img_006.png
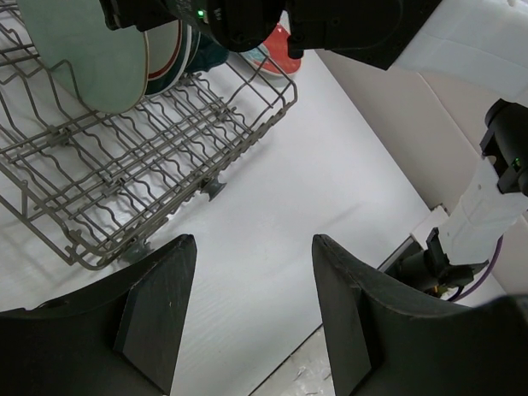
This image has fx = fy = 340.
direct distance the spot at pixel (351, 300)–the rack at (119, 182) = 36 centimetres
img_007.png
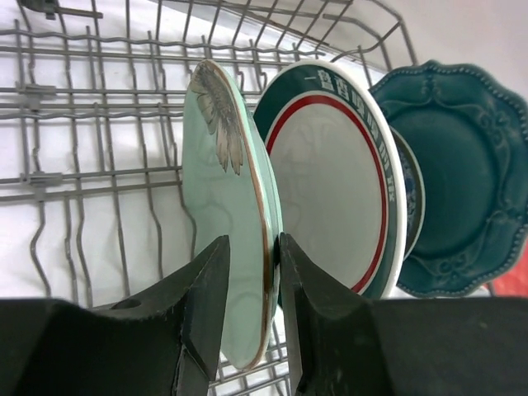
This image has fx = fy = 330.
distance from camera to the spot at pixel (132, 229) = 29 centimetres
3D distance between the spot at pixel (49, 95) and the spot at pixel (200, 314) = 31 centimetres
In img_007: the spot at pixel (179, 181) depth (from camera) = 32 centimetres
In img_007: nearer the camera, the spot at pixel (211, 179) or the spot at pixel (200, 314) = the spot at pixel (200, 314)
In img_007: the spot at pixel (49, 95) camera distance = 29 centimetres
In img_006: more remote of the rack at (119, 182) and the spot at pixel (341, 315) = the rack at (119, 182)
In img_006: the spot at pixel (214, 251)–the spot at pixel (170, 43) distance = 26 centimetres
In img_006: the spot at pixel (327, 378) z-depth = 43 centimetres
